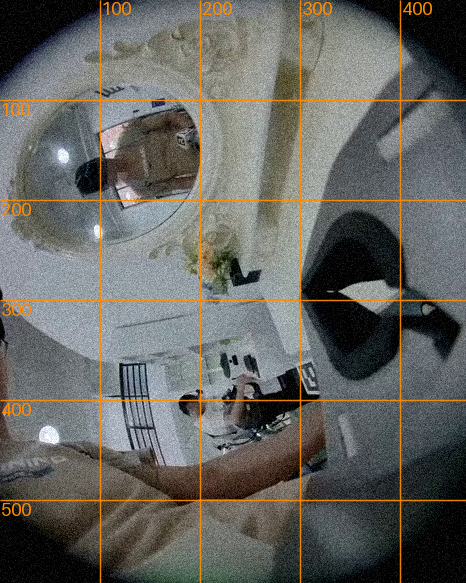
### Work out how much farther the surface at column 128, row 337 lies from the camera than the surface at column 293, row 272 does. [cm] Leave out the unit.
60

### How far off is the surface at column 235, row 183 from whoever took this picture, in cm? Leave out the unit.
32

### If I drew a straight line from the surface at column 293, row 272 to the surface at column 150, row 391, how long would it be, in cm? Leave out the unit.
362

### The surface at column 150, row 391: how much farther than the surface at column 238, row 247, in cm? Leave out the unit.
190

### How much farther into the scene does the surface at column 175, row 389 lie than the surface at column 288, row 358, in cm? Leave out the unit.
171

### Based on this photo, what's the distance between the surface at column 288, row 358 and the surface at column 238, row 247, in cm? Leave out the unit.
90

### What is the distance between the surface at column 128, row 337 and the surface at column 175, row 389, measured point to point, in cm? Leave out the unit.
256

